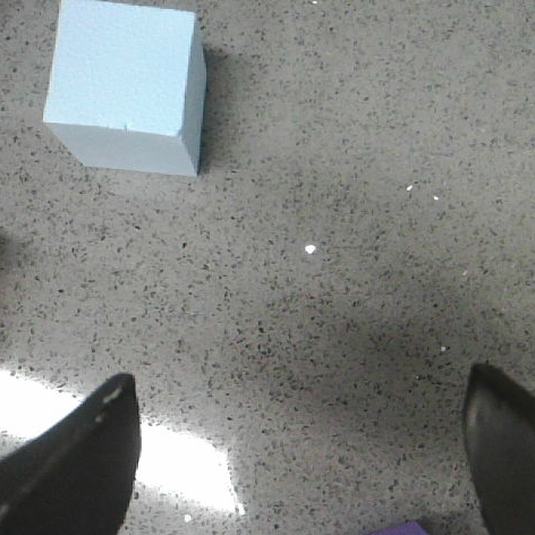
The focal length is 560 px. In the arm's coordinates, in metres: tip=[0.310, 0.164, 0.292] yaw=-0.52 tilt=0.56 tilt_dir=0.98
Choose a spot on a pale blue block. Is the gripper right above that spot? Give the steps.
Pale blue block: pixel (125, 107)
Going straight down, the gripper lands at: (299, 388)
Offset right in the picture ≈ -0.074 m
Offset up in the picture ≈ 0.121 m
Picture right, in the arm's axes = (cos(yaw), sin(yaw)) = (cos(-0.52), sin(-0.52)) = (0.868, -0.497)
Picture up, in the arm's axes = (-sin(yaw), cos(yaw)) = (0.497, 0.868)
Move = offset right · picture right + offset up · picture up = -0.074 · (0.868, -0.497) + 0.121 · (0.497, 0.868) = (-0.004, 0.142) m
New position = tip + move = (0.310, 0.164) + (-0.004, 0.142) = (0.306, 0.306) m
Length of the move = √((-0.004)² + 0.142²) = 0.142 m
Lined up (within 0.02 m)? 0.142 ≥ 0.02, so no
